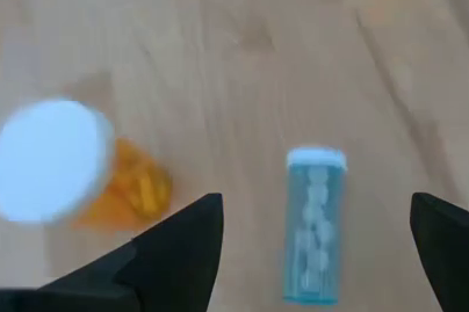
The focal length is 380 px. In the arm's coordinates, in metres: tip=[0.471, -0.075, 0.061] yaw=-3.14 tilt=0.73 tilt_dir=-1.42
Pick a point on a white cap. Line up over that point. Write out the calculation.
White cap: at (45, 160)
Spot straight below the gripper: (325, 234)
Gap right in the picture ≈ -0.092 m
Gap up in the picture ≈ 0.020 m
Picture right, in the arm's axes = (cos(yaw), sin(yaw)) = (cos(-3.14), sin(-3.14)) = (-1.000, -0.002)
Picture up, in the arm's axes = (-sin(yaw), cos(yaw)) = (0.002, -1.000)
Move = gap right × picture right + gap up × picture up = -0.092 × (-1.000, -0.002) + 0.020 × (0.002, -1.000) = (0.092, -0.020) m
Target = tip + move = (0.471, -0.075) + (0.092, -0.020) = (0.563, -0.095) m
Length of the move = √(0.092² + (-0.020)²) = 0.094 m
Lined up before the move (within 0.02 m)? 0.094 ≥ 0.02, so no
